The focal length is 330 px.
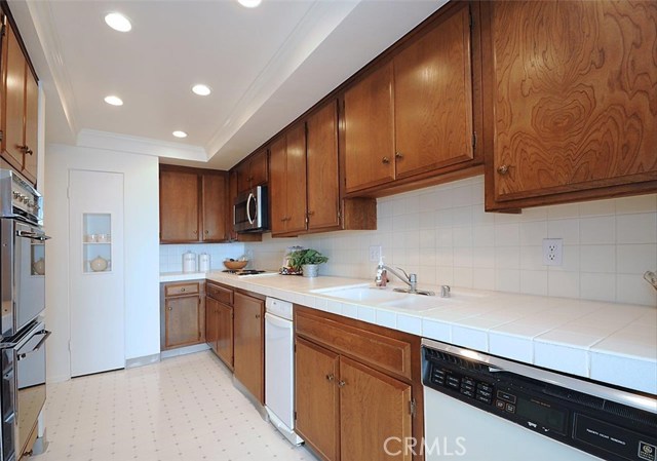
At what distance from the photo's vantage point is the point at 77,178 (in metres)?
3.12

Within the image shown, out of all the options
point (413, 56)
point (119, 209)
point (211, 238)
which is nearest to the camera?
point (413, 56)

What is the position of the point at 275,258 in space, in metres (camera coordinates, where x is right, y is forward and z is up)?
(-0.60, 3.71, -0.32)

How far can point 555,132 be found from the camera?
108cm

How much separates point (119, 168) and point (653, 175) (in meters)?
3.90

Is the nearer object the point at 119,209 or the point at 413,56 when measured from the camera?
the point at 413,56

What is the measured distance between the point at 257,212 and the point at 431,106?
2.06 metres

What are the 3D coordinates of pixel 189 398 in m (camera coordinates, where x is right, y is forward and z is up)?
(-1.11, 2.59, -1.34)

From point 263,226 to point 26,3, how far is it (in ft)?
6.95

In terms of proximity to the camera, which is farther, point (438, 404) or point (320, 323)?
point (320, 323)

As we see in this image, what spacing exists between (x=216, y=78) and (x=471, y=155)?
1741 millimetres

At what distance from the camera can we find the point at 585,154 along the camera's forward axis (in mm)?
1005

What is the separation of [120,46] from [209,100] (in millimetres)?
725

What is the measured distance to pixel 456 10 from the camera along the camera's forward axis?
138 cm

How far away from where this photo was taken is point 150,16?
161 cm

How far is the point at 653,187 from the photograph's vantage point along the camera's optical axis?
0.89 meters

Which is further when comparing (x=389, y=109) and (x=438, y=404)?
(x=389, y=109)

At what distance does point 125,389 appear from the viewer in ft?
9.17

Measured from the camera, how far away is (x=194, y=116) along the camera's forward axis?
9.20 feet

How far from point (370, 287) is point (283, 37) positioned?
5.04ft

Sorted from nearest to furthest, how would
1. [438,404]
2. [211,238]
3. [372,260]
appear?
[438,404] → [372,260] → [211,238]

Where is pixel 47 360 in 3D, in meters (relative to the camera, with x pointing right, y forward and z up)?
(-2.52, 2.92, -1.17)

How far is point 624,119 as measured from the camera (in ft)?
3.02
